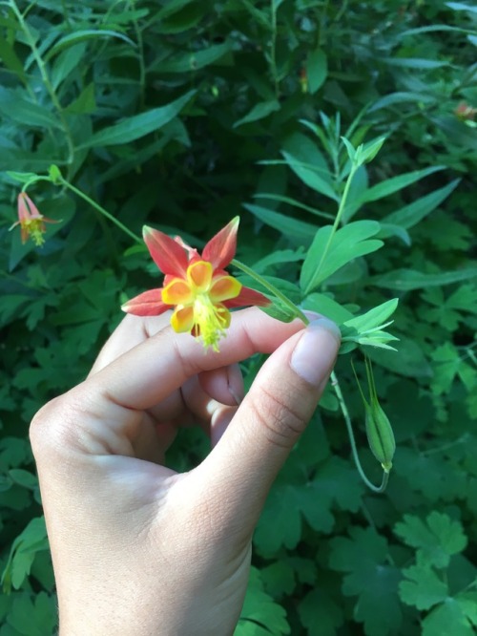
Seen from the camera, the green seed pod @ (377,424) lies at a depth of 0.282 m.
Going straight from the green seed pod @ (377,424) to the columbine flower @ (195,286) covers 0.075 m.
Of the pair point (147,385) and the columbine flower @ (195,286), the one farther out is point (147,385).
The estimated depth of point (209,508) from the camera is 0.270 m.
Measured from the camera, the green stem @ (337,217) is 0.291 m away.
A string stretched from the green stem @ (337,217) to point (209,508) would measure 0.103 m.
